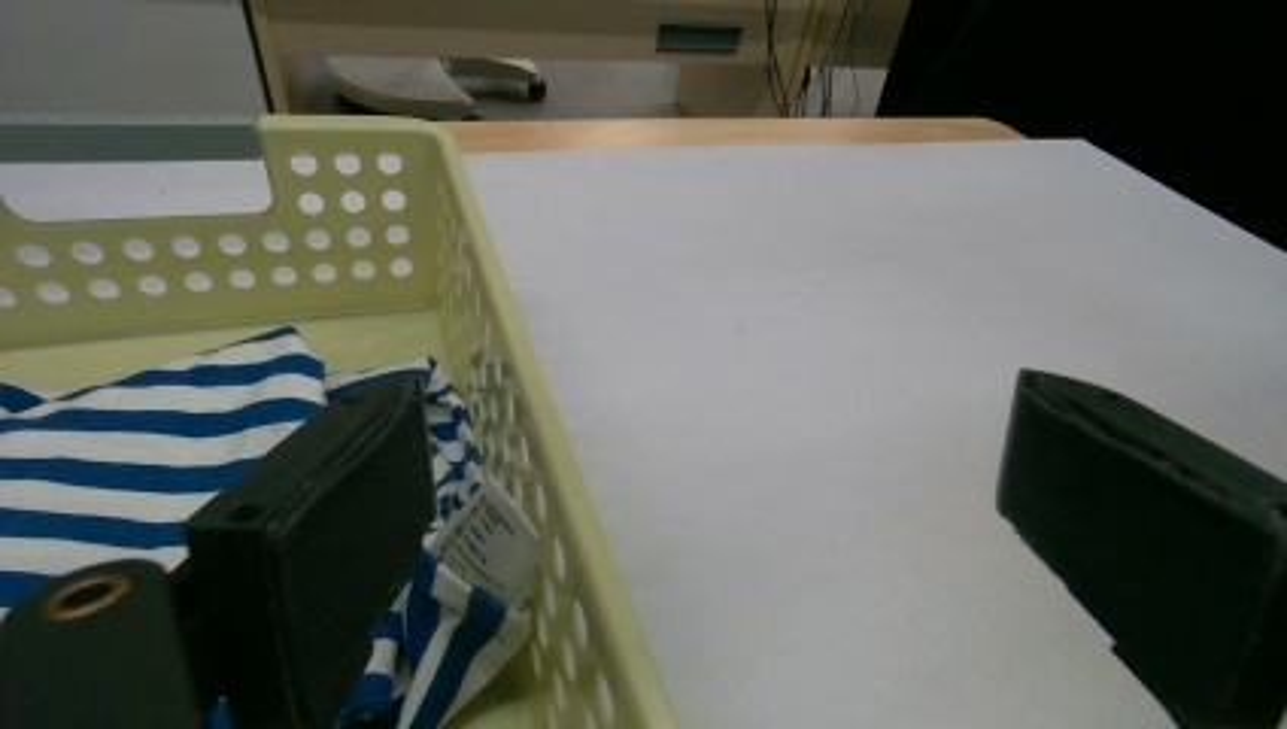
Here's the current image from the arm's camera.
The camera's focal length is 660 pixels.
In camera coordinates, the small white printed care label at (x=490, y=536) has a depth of sixteen centimetres.
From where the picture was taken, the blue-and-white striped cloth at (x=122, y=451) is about nineteen centimetres away.
